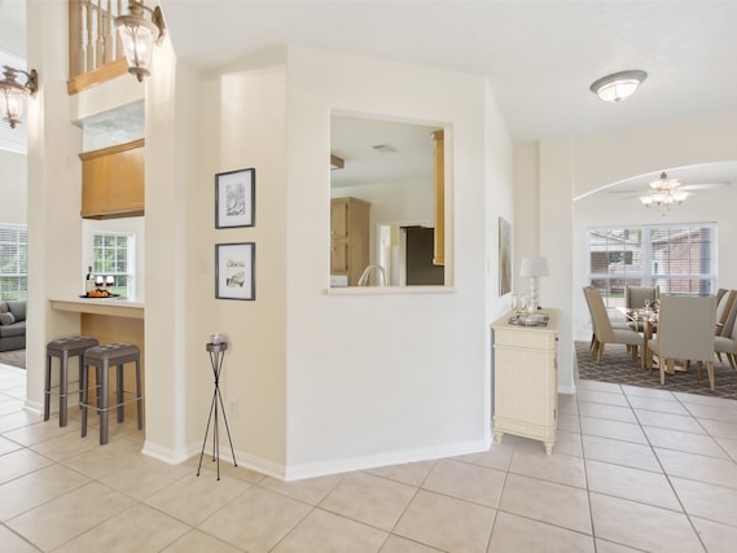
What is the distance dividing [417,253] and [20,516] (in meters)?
4.57

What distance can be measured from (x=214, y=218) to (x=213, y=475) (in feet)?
5.56

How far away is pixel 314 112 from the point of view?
2.53 m

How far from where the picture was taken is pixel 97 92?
341 cm

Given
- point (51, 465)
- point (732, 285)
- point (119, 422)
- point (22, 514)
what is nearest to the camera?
point (22, 514)

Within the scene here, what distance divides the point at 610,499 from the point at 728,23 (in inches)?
113

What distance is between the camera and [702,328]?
4562mm

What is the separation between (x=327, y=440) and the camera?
259cm

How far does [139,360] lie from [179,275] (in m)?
1.12

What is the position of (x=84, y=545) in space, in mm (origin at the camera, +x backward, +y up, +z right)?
(-1857, -1279, -1348)

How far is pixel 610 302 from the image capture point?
24.9 ft

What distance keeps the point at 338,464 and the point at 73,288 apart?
3046 millimetres

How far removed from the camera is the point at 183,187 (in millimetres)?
2697

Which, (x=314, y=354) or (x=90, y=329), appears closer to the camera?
(x=314, y=354)

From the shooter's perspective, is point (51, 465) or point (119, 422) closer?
point (51, 465)

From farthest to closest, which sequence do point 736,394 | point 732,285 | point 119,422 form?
point 732,285
point 736,394
point 119,422

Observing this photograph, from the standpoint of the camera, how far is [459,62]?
2766 millimetres

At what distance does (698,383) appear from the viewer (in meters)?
4.61

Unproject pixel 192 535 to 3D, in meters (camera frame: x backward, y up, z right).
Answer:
(-1.95, -1.28, -0.87)

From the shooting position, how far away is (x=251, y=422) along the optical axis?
2.65 metres

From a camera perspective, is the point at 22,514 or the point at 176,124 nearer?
the point at 22,514

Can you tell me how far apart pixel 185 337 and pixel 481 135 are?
8.42 ft

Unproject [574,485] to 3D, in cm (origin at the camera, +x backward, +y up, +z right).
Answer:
(-247, -127, 126)
